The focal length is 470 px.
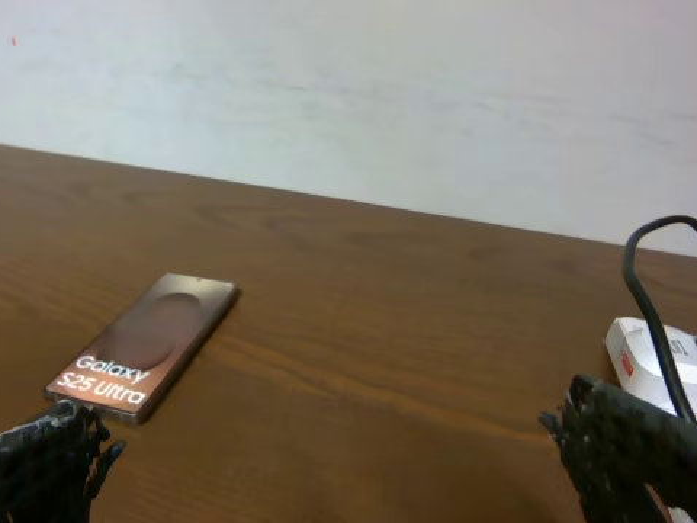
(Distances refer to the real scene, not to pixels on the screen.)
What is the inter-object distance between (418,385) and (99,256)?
343 millimetres

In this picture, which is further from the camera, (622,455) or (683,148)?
(683,148)

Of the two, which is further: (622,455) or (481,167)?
(481,167)

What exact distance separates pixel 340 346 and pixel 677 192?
42.7 cm

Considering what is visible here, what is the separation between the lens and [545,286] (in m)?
0.484

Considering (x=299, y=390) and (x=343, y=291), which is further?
(x=343, y=291)

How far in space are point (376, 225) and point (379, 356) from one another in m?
0.235

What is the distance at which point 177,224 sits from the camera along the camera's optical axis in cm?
54.1

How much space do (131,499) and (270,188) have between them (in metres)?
0.467

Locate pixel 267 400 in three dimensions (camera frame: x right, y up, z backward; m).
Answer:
(-0.056, -0.096, -0.323)

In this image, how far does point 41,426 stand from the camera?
0.249 ft

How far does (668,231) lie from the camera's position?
1.848 feet

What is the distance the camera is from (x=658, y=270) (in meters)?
0.530

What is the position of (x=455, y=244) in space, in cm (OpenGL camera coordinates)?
(12.0, 1.9, -54.9)

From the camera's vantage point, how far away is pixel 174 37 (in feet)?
1.926

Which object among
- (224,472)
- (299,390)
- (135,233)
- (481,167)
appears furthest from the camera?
(481,167)

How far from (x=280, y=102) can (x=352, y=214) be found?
0.170 metres

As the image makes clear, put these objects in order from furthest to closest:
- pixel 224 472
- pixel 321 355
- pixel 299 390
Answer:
1. pixel 321 355
2. pixel 299 390
3. pixel 224 472

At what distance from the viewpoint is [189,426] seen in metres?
0.297

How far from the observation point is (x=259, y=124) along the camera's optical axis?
2.025 feet

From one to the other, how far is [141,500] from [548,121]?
525mm

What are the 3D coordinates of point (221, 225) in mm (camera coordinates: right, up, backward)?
(-150, 42, -545)

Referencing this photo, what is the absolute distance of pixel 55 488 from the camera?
0.076 meters

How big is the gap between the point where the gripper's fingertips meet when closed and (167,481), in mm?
214

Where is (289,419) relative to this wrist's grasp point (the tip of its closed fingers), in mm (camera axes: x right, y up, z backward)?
(-31, -70, -215)

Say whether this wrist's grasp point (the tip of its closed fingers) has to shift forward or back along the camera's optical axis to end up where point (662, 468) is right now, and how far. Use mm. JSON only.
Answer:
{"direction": "back", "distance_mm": 25}

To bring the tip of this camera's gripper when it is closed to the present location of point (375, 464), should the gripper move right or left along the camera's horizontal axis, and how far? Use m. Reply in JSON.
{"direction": "right", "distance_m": 0.024}
